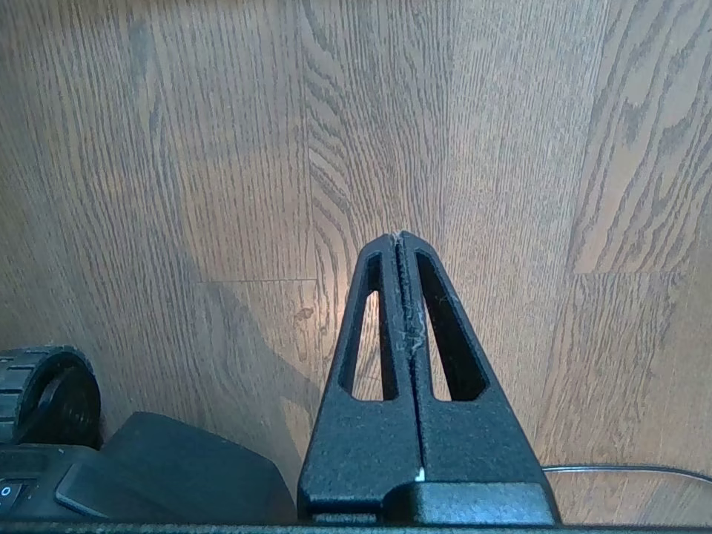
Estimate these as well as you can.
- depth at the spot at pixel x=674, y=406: 55 cm.
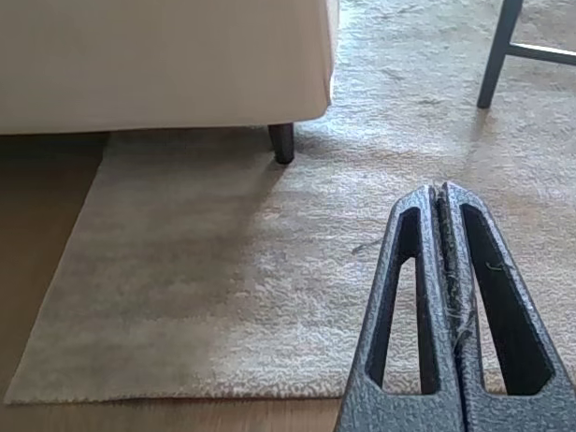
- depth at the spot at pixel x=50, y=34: 88 cm.
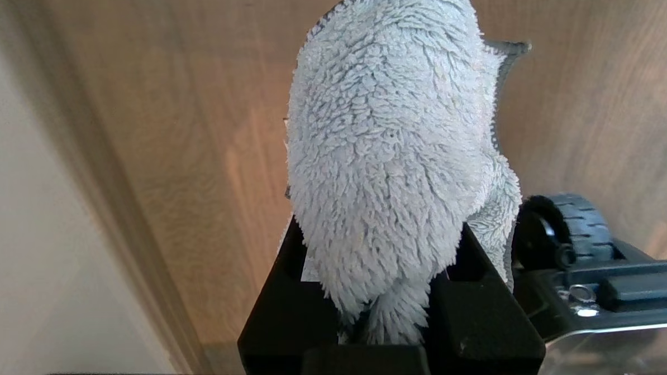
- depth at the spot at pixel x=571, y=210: 48 cm.
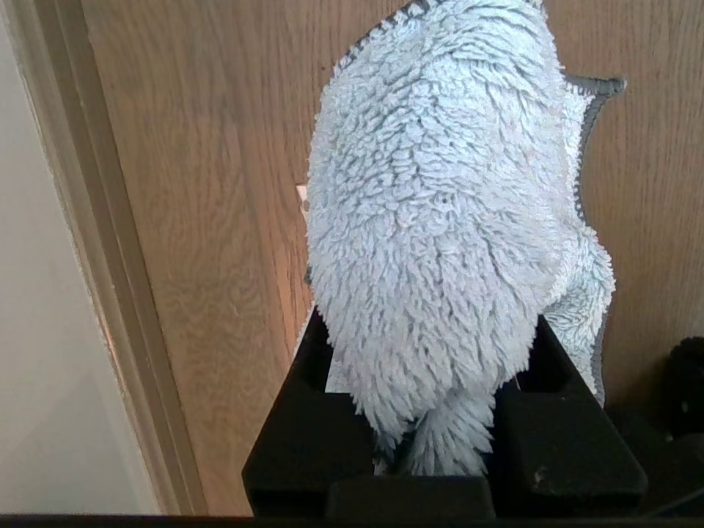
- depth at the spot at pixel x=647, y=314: 51 cm.
